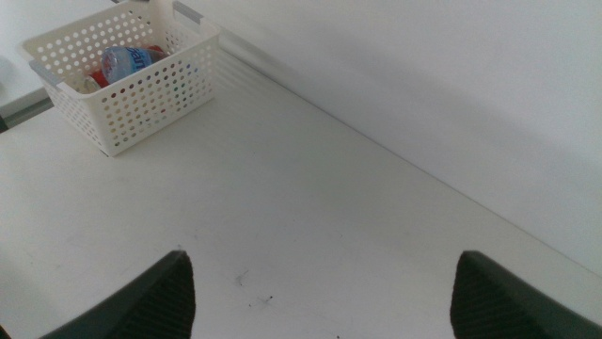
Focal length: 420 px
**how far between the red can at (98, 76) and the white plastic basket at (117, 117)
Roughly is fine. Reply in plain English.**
I get 16 centimeters.

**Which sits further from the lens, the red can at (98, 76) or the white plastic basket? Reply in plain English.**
The red can is farther.

